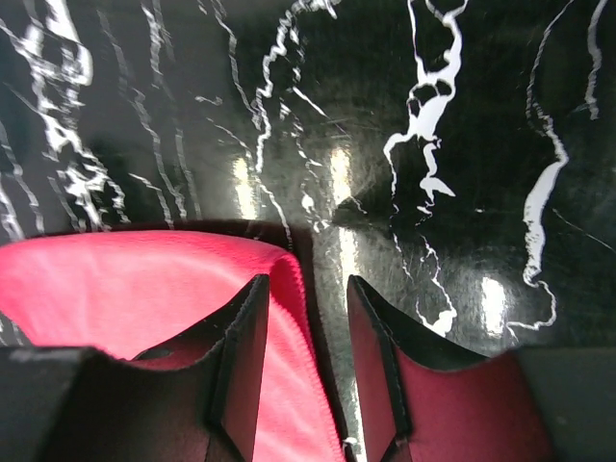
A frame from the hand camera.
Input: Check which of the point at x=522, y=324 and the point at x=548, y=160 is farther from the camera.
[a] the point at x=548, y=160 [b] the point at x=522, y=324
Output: [b] the point at x=522, y=324
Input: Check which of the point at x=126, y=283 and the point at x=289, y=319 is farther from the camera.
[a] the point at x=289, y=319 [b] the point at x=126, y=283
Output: [b] the point at x=126, y=283
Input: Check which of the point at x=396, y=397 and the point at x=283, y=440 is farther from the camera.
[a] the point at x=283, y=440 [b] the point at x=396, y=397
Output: [a] the point at x=283, y=440
